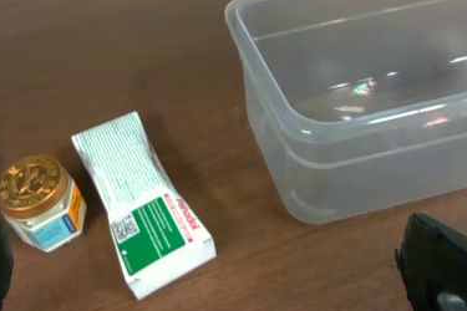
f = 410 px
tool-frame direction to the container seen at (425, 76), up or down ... down
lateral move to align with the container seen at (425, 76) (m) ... right by 0.185
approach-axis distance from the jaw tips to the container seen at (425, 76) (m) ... 0.247
